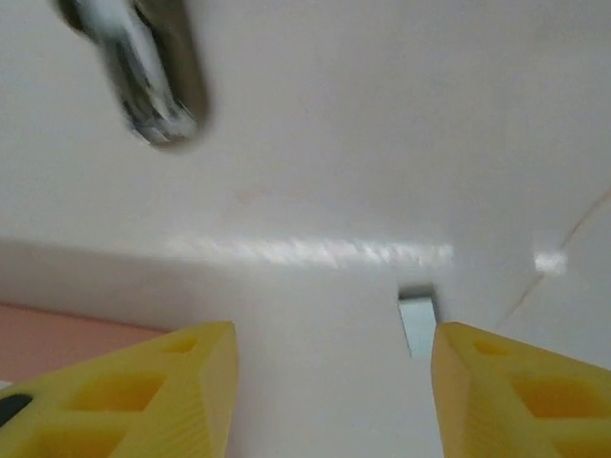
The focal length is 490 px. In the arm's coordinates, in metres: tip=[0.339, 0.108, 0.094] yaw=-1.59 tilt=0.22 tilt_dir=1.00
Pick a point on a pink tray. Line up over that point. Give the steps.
Pink tray: pixel (21, 337)
Going straight down, the gripper lands at: (375, 192)
Error right in the image: about -0.133 m
Error up in the image: about -0.061 m
Image right, in the arm's axes = (cos(yaw), sin(yaw)) = (cos(-1.59), sin(-1.59)) = (-0.019, -1.000)
Image up, in the arm's axes = (-sin(yaw), cos(yaw)) = (1.000, -0.019)
Move = error right * image right + error up * image up = -0.133 * (-0.019, -1.000) + (-0.061) * (1.000, -0.019) = (-0.058, 0.134) m
New position = tip + move = (0.339, 0.108) + (-0.058, 0.134) = (0.281, 0.242) m
Length of the move = sqrt((-0.058)^2 + 0.134^2) = 0.146 m
Lined up before moving (within 0.02 m)? 0.146 >= 0.02, so no
